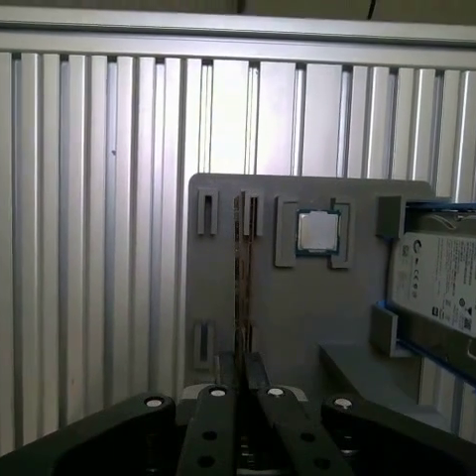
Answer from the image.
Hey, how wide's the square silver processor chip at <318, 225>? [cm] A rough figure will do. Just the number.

3

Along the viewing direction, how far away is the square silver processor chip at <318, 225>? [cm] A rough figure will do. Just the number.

32

